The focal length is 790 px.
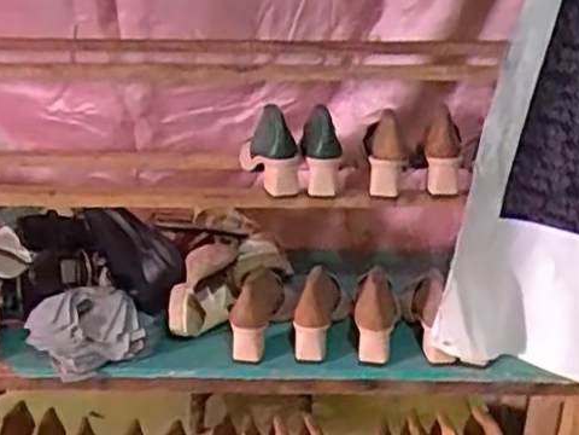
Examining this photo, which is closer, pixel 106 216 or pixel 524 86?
pixel 524 86

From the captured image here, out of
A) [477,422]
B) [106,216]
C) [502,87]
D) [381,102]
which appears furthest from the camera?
[477,422]

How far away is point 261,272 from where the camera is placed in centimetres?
135.8

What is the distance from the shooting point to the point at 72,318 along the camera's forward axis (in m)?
1.29

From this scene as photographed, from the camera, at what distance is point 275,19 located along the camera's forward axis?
1590mm

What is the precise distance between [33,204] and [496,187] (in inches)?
30.39

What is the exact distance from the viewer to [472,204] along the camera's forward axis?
4.117 ft

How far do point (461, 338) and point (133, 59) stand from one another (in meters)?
0.70

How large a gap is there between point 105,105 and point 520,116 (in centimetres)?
75.9

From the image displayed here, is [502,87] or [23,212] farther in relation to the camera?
[23,212]

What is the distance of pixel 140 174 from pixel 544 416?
0.92 m

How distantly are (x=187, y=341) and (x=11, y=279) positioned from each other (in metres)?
0.34

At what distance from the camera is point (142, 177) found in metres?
1.51

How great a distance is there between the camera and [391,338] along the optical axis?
1324 millimetres

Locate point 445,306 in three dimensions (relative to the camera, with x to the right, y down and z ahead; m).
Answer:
(0.243, 0.138, 1.242)

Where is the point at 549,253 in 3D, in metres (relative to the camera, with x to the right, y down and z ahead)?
(0.415, 0.057, 1.280)

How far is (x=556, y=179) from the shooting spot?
1.25 m

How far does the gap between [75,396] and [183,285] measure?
1.675ft

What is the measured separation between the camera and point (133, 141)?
5.464 ft

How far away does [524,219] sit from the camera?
1259 millimetres

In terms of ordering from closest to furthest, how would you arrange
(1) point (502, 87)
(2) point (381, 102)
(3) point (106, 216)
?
(1) point (502, 87), (3) point (106, 216), (2) point (381, 102)

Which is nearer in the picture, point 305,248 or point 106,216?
point 106,216

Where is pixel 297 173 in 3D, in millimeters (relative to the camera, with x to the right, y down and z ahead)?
(13, -72, 1301)
